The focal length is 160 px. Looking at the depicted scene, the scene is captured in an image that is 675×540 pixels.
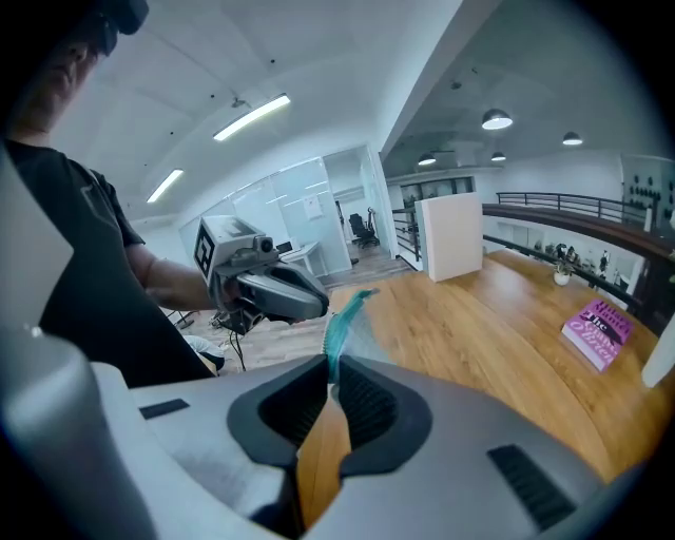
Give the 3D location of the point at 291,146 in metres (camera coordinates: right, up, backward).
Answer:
(-0.868, 2.470, -2.458)

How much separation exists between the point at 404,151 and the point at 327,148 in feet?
9.899

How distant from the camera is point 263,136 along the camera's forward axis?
92.81 inches

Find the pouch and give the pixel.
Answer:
[341, 317]

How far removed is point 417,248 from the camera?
2.484 meters

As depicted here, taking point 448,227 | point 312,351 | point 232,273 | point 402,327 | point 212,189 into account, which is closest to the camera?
point 232,273

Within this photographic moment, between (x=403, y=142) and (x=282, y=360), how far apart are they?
19.701 feet

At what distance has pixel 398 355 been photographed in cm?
35.2

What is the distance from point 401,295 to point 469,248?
343 mm

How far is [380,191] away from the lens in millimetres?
2729

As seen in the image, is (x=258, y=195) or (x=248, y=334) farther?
(x=258, y=195)

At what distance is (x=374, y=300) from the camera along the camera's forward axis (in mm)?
609

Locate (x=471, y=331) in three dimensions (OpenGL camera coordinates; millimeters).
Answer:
(347, -143, -326)

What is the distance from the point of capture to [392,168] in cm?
422.9

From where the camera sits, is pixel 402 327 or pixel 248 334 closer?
pixel 402 327

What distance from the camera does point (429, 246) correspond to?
554 millimetres

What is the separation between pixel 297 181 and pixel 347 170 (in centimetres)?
224.6

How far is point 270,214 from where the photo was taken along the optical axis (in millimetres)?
3032
